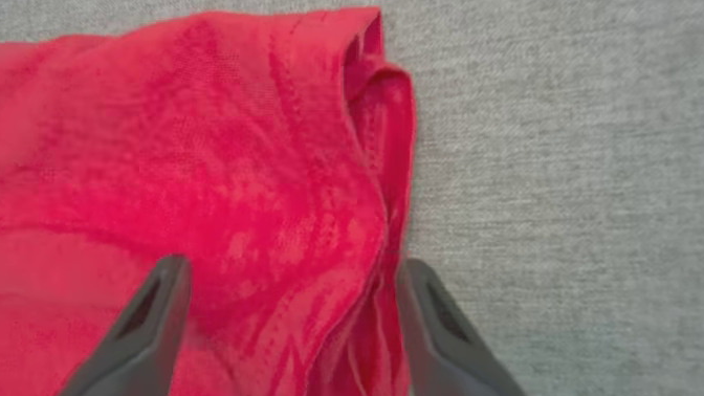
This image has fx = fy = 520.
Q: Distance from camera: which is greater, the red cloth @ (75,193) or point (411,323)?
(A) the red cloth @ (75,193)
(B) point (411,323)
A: A
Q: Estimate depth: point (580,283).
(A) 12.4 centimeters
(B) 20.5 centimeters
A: A
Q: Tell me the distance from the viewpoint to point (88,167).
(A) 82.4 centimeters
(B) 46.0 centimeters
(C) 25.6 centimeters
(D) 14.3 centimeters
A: D
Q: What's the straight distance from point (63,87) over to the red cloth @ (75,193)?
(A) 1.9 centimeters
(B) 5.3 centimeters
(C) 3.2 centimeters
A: C
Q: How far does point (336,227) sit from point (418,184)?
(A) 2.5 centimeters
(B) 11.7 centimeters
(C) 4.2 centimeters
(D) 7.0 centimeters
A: A
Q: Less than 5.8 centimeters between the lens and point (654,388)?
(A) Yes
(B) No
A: B
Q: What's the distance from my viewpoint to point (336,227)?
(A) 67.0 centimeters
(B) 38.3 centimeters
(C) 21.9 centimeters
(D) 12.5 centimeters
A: D
